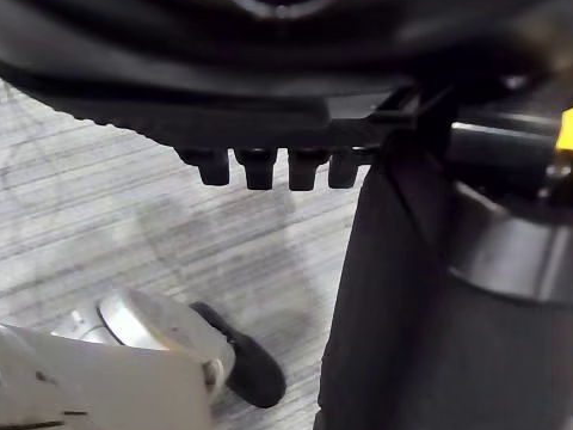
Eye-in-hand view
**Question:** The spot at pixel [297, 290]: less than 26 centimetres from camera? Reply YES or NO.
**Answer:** NO

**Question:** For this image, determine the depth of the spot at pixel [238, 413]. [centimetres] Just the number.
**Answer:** 57.0

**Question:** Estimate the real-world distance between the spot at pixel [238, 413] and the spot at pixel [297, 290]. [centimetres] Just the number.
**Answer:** 21.3

